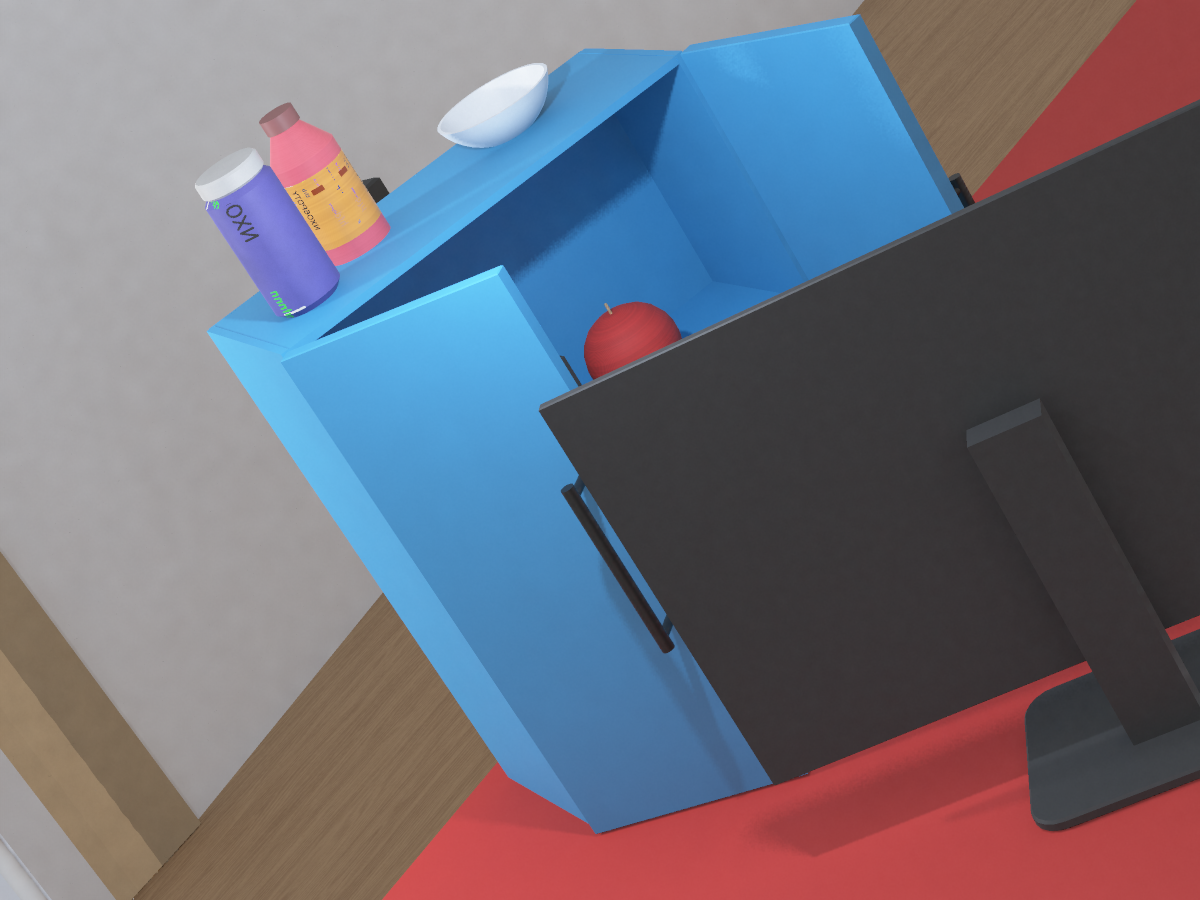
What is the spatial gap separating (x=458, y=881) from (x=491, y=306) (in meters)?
0.566

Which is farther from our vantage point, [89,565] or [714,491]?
[89,565]

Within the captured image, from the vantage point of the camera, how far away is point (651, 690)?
2.172 m

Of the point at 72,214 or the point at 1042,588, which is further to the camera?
the point at 72,214

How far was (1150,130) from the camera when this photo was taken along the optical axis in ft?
5.827

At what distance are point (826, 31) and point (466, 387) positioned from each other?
38.1 centimetres

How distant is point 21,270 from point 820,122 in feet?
9.802

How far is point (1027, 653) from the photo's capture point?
197.2 centimetres

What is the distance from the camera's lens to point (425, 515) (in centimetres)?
213.4

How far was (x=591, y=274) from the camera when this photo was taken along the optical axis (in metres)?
2.403

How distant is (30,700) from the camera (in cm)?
475.5

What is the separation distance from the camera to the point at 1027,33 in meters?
6.161

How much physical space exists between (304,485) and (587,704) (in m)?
3.171

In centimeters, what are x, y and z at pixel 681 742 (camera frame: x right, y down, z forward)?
(6.5, 23.2, 219.4)

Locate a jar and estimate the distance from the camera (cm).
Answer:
(268, 233), 212.2 cm

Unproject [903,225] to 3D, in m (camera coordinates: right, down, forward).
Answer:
(0.238, -0.176, 2.168)

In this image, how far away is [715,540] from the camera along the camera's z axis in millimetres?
1952
